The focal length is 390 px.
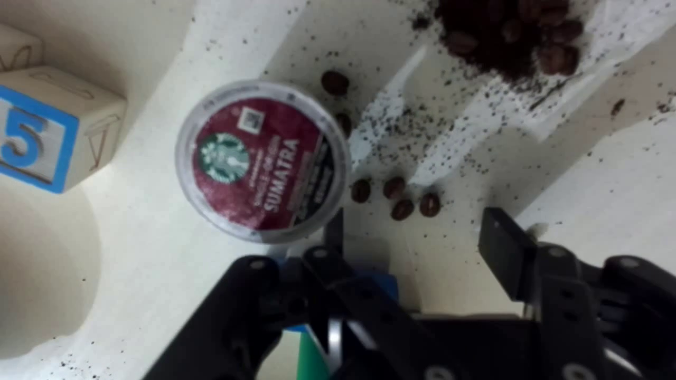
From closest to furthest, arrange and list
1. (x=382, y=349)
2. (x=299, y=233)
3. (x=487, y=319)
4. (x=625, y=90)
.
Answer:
1. (x=382, y=349)
2. (x=487, y=319)
3. (x=299, y=233)
4. (x=625, y=90)

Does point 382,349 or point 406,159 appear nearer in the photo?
point 382,349

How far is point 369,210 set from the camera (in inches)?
6.58

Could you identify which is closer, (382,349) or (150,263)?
(382,349)

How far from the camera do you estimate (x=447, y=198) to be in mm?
165

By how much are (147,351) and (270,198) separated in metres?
0.141

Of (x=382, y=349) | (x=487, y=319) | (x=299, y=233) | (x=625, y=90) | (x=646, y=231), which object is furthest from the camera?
(x=646, y=231)

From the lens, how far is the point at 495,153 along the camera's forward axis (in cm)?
15.7

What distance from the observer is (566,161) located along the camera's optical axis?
0.522 ft

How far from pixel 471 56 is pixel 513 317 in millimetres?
93

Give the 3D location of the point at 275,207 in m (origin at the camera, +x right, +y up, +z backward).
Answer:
(-0.019, -0.005, -0.115)

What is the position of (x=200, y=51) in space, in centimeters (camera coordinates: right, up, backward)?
(-5.1, 5.1, -14.0)

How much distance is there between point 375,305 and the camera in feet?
0.301

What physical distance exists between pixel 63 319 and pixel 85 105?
0.400 feet

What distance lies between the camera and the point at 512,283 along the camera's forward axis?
13.5 centimetres

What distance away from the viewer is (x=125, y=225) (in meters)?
0.169

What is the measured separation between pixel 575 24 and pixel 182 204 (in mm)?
165

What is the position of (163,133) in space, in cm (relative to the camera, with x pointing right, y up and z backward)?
(-7.0, 2.3, -15.2)

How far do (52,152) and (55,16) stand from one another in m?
0.050

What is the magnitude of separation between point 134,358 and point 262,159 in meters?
0.157

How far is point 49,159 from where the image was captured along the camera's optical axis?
0.409ft

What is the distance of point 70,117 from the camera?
0.119 m
